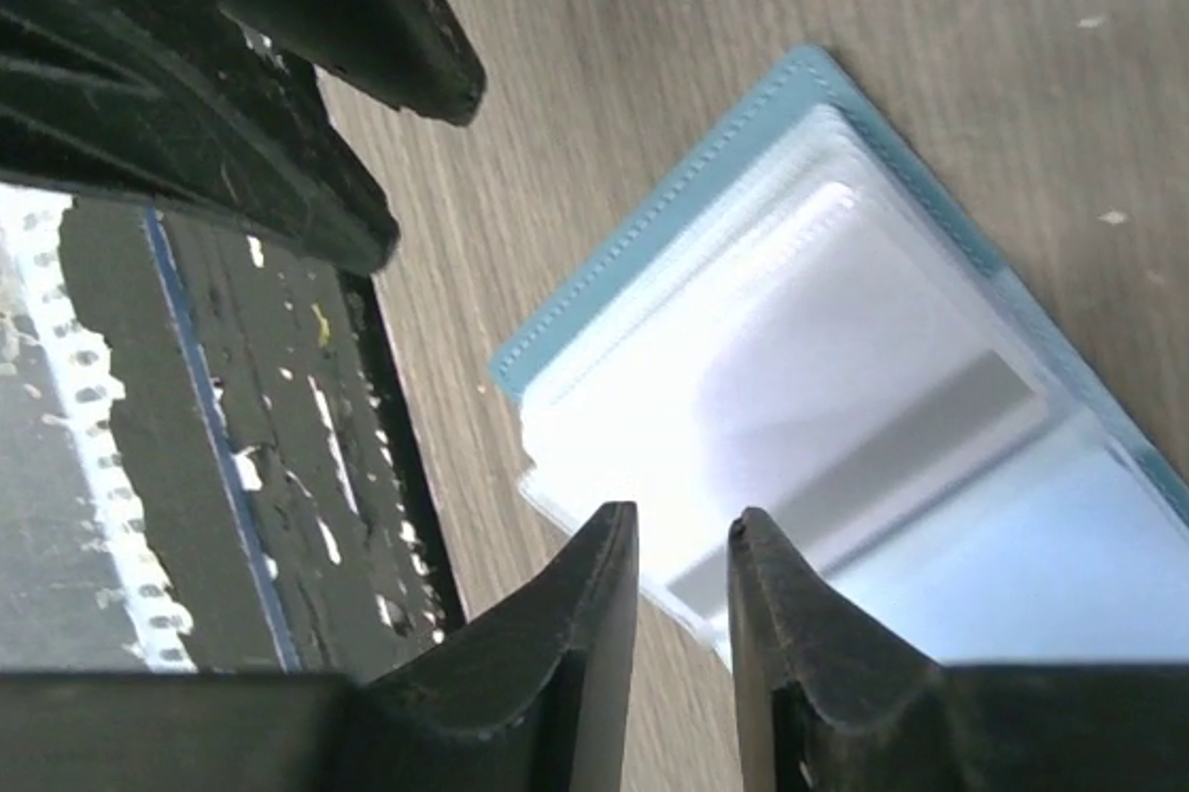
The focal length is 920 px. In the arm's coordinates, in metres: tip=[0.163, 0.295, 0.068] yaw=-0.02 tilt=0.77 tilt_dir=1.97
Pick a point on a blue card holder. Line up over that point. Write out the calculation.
Blue card holder: pixel (1092, 459)
Going straight down, the gripper lands at: (748, 471)
Error right in the picture ≈ 0.064 m
Error up in the picture ≈ 0.006 m
Picture right, in the arm's axes = (cos(yaw), sin(yaw)) = (cos(-0.02), sin(-0.02)) = (1.000, -0.020)
Picture up, in the arm's axes = (-sin(yaw), cos(yaw)) = (0.020, 1.000)
Move = error right · picture right + error up · picture up = 0.064 · (1.000, -0.020) + 0.006 · (0.020, 1.000) = (0.064, 0.005) m
Target = tip + move = (0.163, 0.295) + (0.064, 0.005) = (0.227, 0.300) m
Distance to move = √(0.064² + 0.005²) = 0.064 m
Lined up already (within 0.02 m)? 0.064 ≥ 0.02, so no
